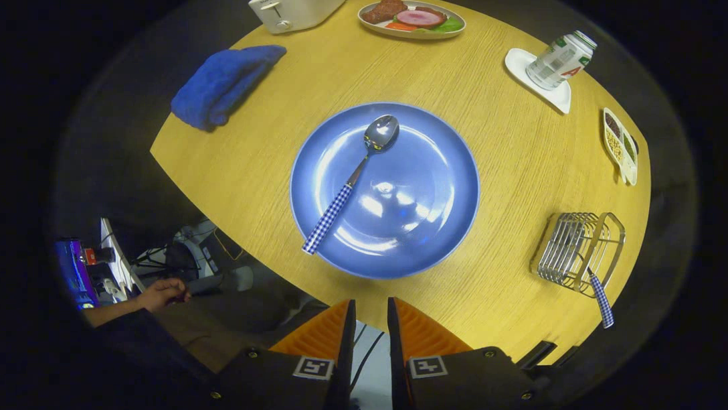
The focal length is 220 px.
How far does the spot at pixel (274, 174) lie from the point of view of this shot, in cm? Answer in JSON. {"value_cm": 27}
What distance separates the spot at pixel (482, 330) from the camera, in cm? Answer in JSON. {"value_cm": 21}
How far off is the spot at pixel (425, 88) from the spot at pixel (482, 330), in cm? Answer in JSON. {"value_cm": 38}
